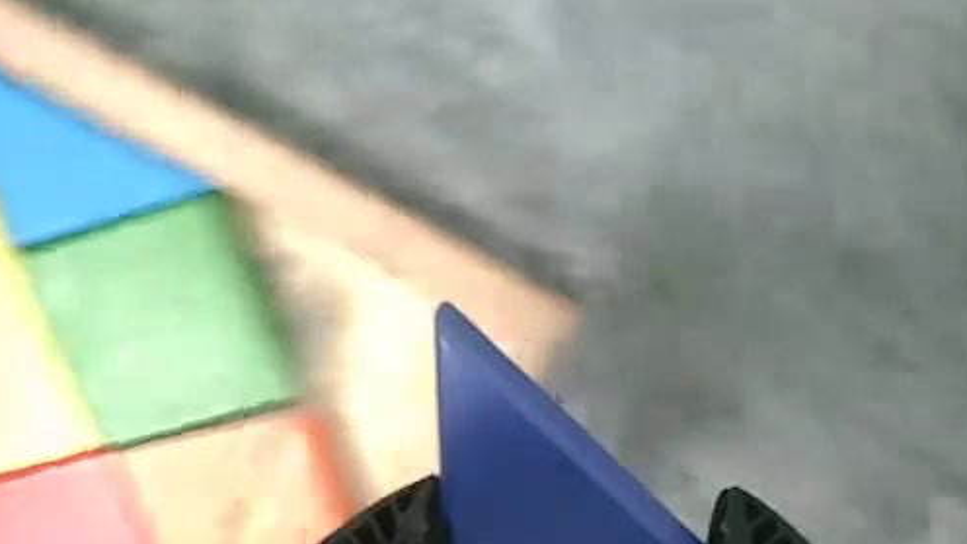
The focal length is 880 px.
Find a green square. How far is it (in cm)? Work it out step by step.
Position in the image: (158, 305)
Edges: (130, 219), (198, 424)
Span in pixels = √((198 − 130)² + (424 − 219)²) = 216 px
Physical span ≈ 3.6 cm
Distance = focal length × physical span ÷ span in pixels = 880 × 3.6 ÷ 216 = 14.7 cm
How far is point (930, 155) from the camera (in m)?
0.151
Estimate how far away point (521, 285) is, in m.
0.150
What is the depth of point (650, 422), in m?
0.164
